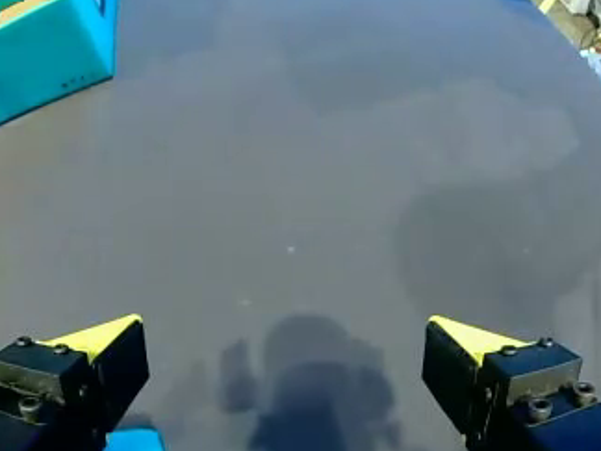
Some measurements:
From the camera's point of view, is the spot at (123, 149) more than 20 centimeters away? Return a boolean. True
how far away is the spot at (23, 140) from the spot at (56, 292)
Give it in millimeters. ~223 millimeters.
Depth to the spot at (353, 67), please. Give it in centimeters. ~42 centimeters.
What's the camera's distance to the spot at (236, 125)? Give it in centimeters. ~40 centimeters.
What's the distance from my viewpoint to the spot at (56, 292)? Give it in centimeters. ~33 centimeters.
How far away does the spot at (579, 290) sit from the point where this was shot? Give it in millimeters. ~309 millimeters.
